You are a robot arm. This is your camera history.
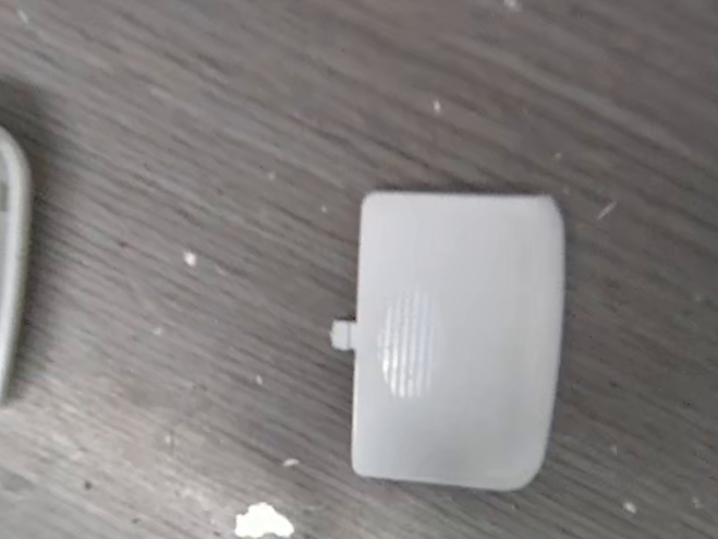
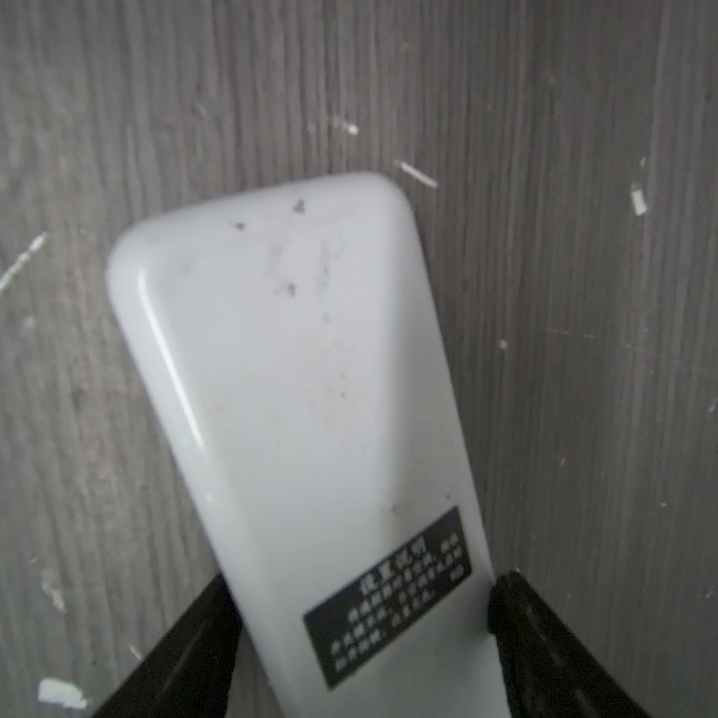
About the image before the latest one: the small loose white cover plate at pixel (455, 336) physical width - 1.6 inches
